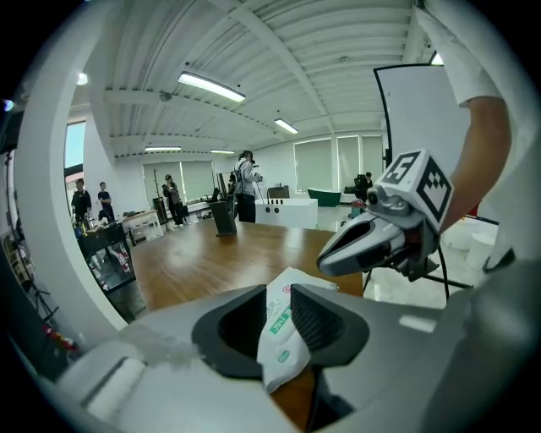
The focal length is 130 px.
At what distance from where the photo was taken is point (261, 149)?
4.882 meters

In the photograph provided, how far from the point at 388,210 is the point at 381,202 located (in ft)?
0.059

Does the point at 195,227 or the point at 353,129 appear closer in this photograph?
the point at 195,227

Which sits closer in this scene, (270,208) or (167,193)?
(270,208)

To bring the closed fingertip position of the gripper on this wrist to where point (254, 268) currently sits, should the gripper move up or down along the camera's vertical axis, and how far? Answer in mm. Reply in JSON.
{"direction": "down", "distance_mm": 77}

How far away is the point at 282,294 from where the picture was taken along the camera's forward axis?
195 mm

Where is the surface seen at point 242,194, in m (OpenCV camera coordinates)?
(-0.475, -0.377, 1.886)

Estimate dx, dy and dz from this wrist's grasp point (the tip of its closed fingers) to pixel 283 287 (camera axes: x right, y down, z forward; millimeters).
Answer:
(10, 67, 99)

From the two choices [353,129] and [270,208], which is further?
[353,129]

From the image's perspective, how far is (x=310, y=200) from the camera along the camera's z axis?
7.796 ft

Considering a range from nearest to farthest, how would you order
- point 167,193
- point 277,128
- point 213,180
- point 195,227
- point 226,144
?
point 195,227, point 167,193, point 277,128, point 226,144, point 213,180

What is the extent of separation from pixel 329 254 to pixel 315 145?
4846 mm

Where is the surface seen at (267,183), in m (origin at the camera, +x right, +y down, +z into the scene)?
(-0.255, -1.528, 5.317)

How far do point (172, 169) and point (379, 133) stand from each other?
24.082 ft

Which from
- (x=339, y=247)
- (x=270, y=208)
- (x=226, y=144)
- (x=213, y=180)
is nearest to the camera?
(x=339, y=247)

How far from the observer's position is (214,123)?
276.4 cm

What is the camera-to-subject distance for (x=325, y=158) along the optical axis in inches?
155.90

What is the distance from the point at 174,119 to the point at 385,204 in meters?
3.963

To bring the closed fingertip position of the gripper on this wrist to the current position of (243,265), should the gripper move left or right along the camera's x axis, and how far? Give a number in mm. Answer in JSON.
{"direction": "left", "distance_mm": 92}

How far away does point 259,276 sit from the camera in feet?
0.957

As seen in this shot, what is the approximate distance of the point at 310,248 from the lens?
0.411 metres

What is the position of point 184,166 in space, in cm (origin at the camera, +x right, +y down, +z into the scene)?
(-357.0, -215.9, 431.6)

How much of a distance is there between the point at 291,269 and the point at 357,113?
13.757ft

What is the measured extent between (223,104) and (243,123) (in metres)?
0.768

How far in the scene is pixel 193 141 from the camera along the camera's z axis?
345.6cm

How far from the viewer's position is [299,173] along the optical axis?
4.584m

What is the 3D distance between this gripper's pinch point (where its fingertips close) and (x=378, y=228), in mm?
123
